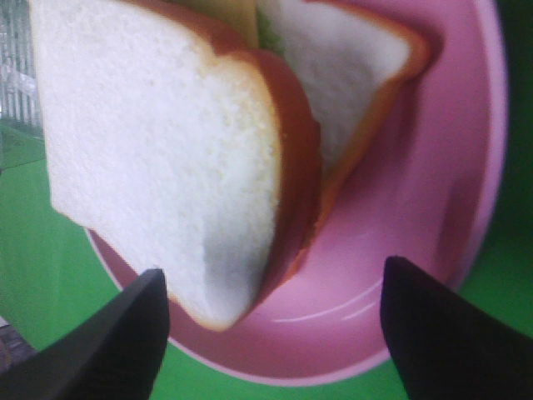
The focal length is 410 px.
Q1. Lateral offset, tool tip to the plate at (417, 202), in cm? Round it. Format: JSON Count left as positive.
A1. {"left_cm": -5}

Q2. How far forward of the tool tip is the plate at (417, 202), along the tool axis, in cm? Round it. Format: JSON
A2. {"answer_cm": 3}

